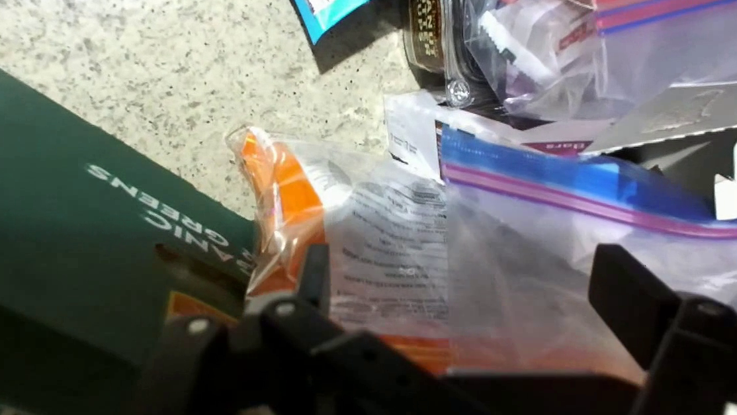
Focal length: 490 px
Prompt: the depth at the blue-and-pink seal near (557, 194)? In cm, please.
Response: 20.0

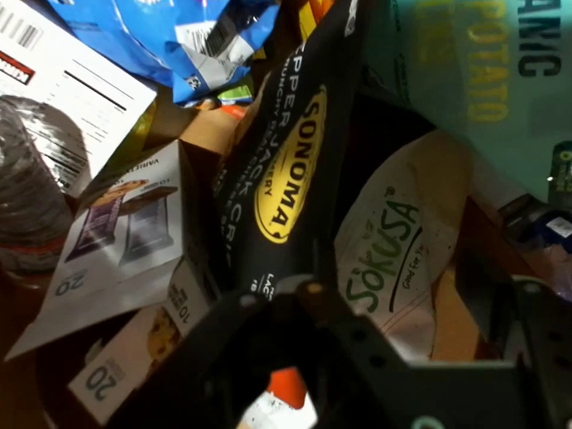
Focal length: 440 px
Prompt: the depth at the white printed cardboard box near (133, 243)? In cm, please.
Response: 27.7

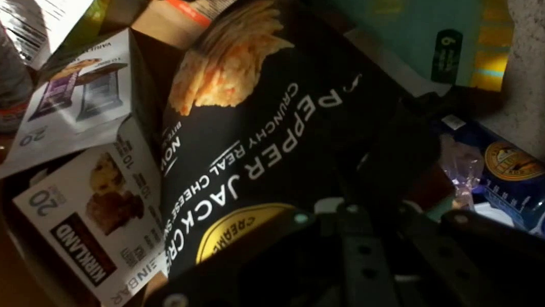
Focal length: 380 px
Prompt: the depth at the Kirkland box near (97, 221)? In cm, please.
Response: 23.9

